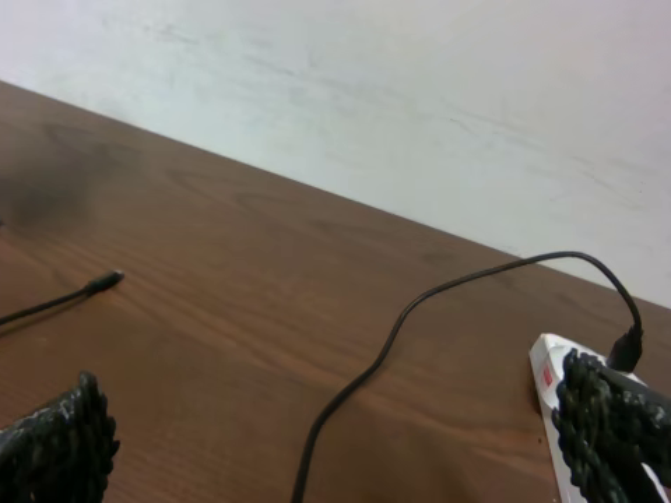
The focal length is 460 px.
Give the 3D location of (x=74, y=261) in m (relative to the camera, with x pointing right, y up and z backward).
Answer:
(-0.221, -0.009, -0.376)

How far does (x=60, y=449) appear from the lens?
0.079 meters

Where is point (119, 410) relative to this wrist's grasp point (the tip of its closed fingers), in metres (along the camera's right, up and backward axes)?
(-0.128, -0.062, -0.175)

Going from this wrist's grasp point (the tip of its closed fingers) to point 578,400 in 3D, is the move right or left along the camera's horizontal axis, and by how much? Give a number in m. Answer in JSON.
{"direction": "right", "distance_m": 0.049}

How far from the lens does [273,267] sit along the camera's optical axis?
0.440 m

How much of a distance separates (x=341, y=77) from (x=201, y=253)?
277mm

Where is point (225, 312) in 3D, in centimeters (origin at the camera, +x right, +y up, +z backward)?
(-9.0, -5.0, -37.0)

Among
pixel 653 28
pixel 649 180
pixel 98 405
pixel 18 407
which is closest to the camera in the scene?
pixel 98 405

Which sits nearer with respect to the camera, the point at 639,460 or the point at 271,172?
the point at 639,460

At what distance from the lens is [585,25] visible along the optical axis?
0.484m

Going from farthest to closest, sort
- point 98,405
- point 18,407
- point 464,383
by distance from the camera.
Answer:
1. point 464,383
2. point 18,407
3. point 98,405

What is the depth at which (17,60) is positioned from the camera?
2.160 ft

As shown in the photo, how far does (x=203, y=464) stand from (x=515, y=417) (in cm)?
23.3

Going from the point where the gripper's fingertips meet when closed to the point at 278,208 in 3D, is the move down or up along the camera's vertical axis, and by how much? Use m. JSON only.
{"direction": "up", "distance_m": 0.086}

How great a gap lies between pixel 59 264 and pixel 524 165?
51.0cm

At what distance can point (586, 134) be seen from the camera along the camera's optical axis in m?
0.527

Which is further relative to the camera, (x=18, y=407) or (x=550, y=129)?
(x=550, y=129)

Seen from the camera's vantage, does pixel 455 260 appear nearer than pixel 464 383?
No

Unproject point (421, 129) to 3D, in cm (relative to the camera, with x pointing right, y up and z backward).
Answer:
(10.3, 14.8, -55.1)

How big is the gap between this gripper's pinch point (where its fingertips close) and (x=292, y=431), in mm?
211

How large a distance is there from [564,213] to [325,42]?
1.177 feet

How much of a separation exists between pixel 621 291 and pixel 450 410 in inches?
13.79

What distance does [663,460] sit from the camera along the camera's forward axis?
67 mm

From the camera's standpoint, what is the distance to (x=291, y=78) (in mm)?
563

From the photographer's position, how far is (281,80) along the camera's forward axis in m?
0.567

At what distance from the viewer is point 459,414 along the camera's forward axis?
0.338 meters

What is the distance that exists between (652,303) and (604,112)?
0.252 m
